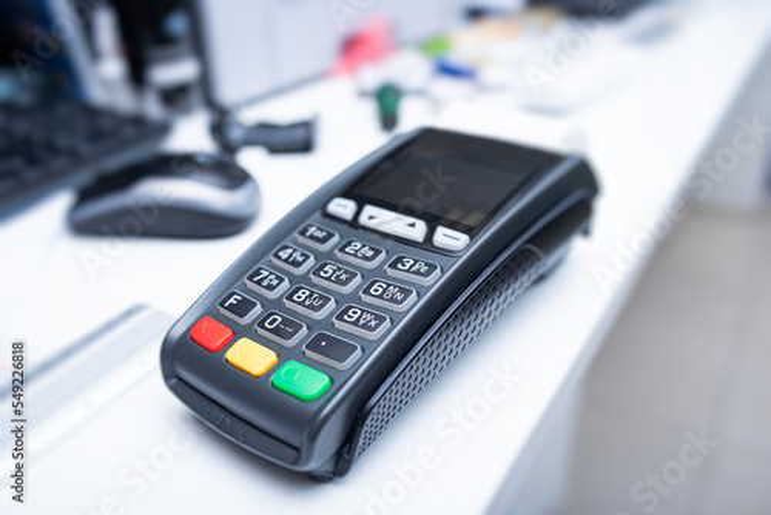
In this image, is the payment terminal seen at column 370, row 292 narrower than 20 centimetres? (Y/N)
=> Y
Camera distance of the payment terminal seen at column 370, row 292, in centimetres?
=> Maybe 32.6 centimetres.
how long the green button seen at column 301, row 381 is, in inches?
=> 0.7 inches or so.
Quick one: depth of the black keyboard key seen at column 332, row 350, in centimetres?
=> Its depth is about 30.8 centimetres.
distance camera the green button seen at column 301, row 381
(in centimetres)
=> The camera is 30.0 centimetres from the green button seen at column 301, row 381.
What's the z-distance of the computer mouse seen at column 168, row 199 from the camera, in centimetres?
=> It's 43.1 centimetres away.
